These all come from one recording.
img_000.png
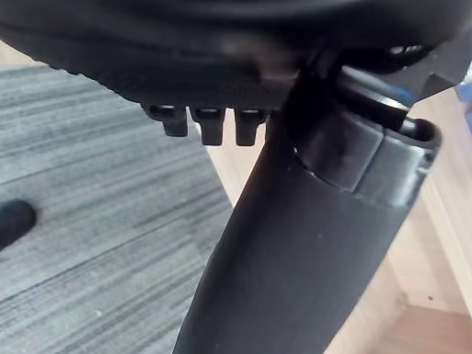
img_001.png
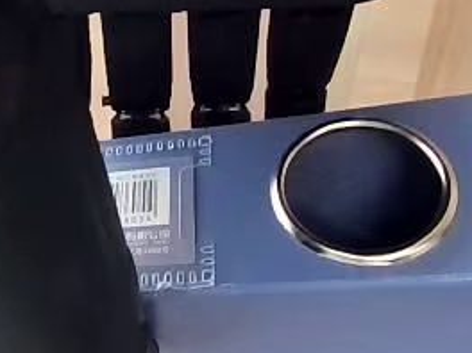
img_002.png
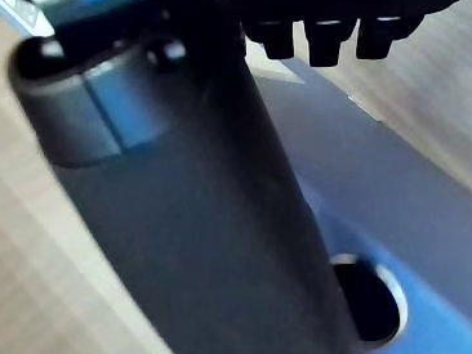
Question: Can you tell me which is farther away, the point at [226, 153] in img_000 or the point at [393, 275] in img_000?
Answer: the point at [393, 275] in img_000

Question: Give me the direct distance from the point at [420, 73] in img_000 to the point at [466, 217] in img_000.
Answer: 0.337 m

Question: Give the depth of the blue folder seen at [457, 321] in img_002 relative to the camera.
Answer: 0.108 m

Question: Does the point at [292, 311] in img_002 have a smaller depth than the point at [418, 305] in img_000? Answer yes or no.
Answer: yes

